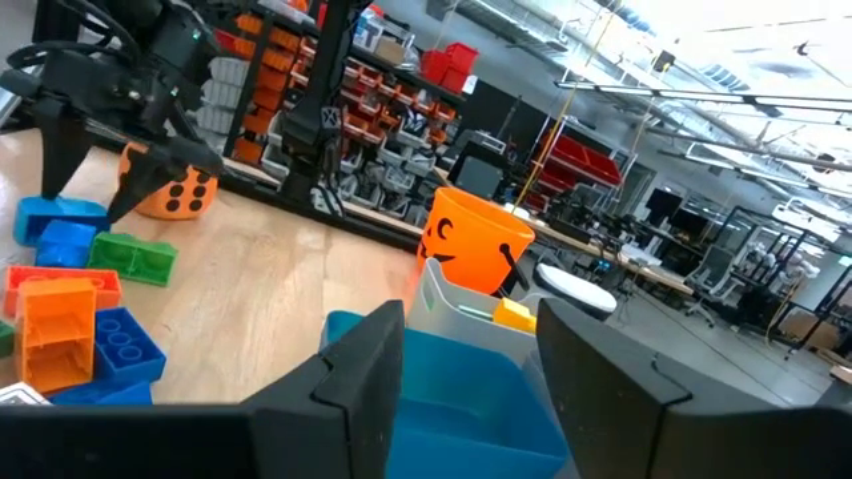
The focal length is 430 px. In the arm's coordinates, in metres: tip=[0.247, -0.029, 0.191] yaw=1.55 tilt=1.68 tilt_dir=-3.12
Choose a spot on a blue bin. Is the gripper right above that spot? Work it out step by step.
Blue bin: pixel (439, 386)
Where the gripper would land: below the picture
Error right in the picture ≈ 0.071 m
Error up in the picture ≈ 0.250 m
Picture right, in the arm's axes = (cos(yaw), sin(yaw)) = (cos(1.55), sin(1.55)) = (0.021, 1.000)
Picture up, in the arm's axes = (-sin(yaw), cos(yaw)) = (-1.000, 0.021)
Move = error right · picture right + error up · picture up = 0.071 · (0.021, 1.000) + 0.250 · (-1.000, 0.021) = (-0.249, 0.076) m
Target = tip + move = (0.247, -0.029) + (-0.249, 0.076) = (-0.002, 0.047) m
Distance to move = √((-0.249)² + 0.076²) = 0.260 m
Lined up (within 0.02 m)? 0.260 ≥ 0.02, so no
